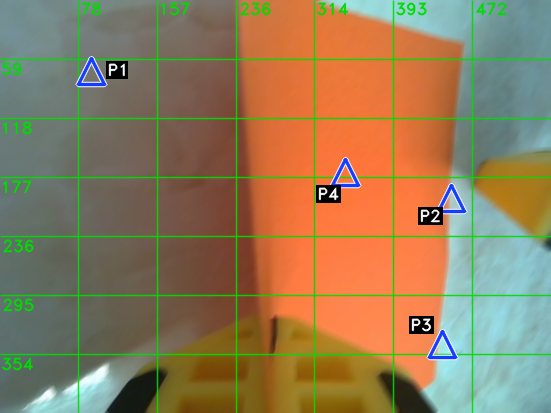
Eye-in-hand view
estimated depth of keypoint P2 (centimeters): 19.3
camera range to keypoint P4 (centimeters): 13.8
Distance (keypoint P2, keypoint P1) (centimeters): 18.4
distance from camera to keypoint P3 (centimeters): 21.5
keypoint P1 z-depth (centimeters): 7.9
